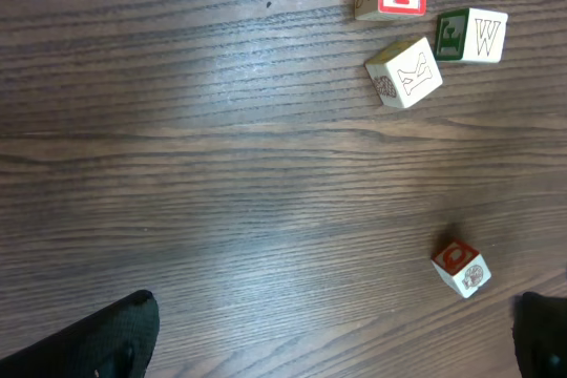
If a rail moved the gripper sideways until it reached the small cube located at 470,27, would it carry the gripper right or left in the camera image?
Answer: right
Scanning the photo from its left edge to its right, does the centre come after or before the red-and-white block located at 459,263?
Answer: before
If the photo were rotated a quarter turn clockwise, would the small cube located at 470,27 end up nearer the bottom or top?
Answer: bottom
